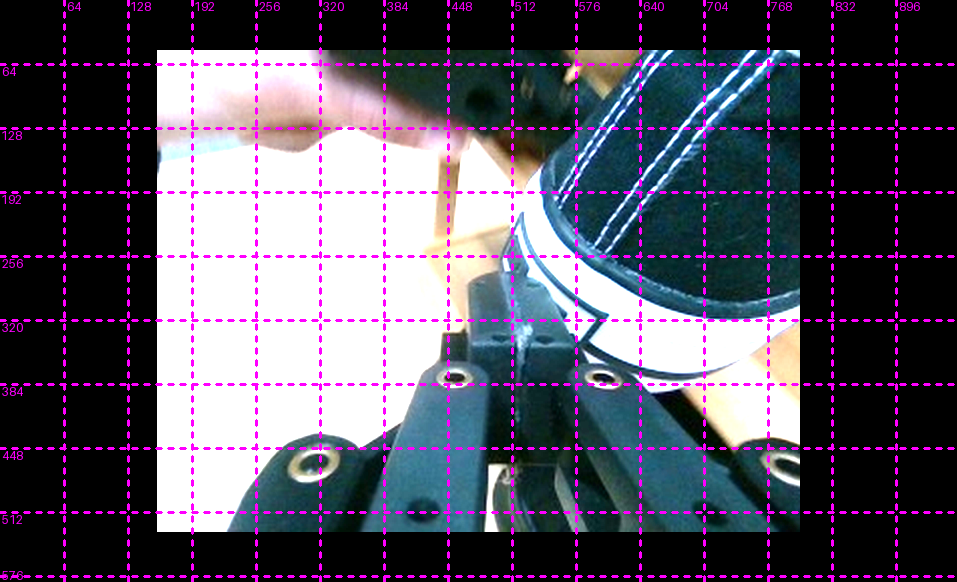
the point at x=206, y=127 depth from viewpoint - 0.13 meters
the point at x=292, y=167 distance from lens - 0.44 meters
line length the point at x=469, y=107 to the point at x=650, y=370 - 0.09 meters
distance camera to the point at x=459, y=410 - 0.07 meters
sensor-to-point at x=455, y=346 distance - 0.10 meters
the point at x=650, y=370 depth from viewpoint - 0.13 meters
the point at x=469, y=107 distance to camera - 0.12 meters
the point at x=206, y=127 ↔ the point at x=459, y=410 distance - 0.12 meters
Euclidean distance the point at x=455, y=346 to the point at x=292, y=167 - 0.42 meters
